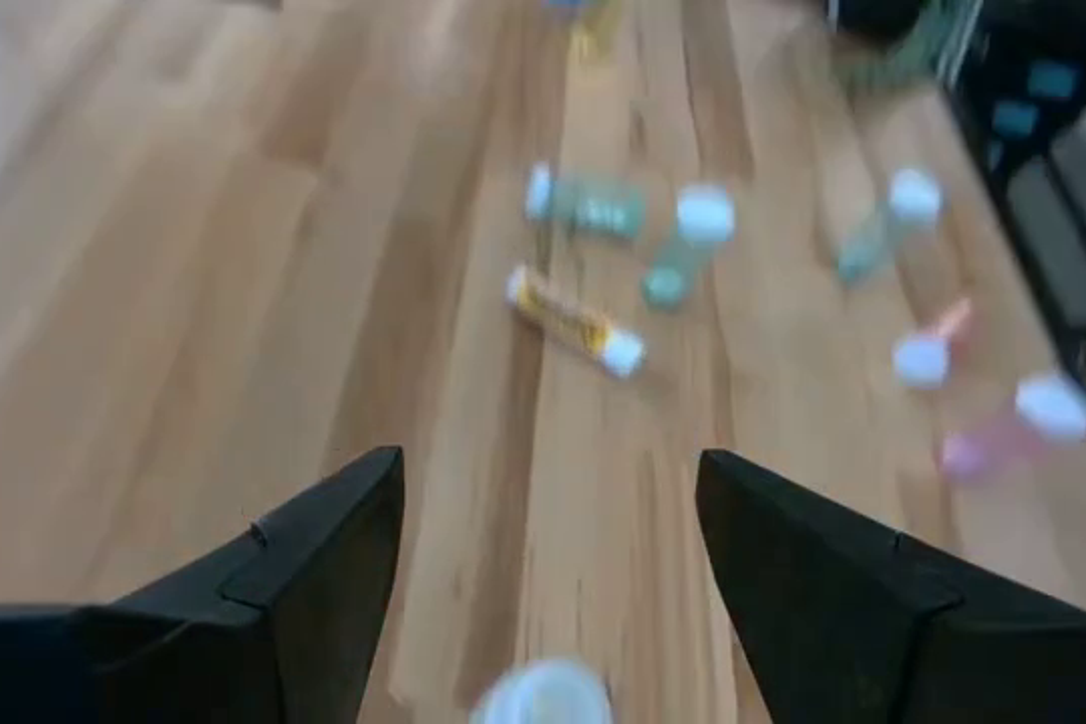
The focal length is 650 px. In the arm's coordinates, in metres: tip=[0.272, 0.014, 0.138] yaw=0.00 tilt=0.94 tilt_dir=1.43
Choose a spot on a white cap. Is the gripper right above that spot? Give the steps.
White cap: pixel (1052, 405)
Where the gripper would land: (454, 652)
Error right in the picture ≈ 0.249 m
Error up in the picture ≈ 0.096 m
Picture right, in the arm's axes = (cos(yaw), sin(yaw)) = (cos(0.00), sin(0.00)) = (1.000, 0.000)
Picture up, in the arm's axes = (-sin(yaw), cos(yaw)) = (0.000, 1.000)
Move = error right × picture right + error up × picture up = 0.249 × (1.000, 0.000) + 0.096 × (0.000, 1.000) = (0.249, 0.096) m
Goal = tip + move = (0.272, 0.014) + (0.249, 0.096) = (0.521, 0.110) m
Length of the move = √(0.249² + 0.096²) = 0.267 m
Lined up (within 0.02 m)? 0.267 ≥ 0.02, so no
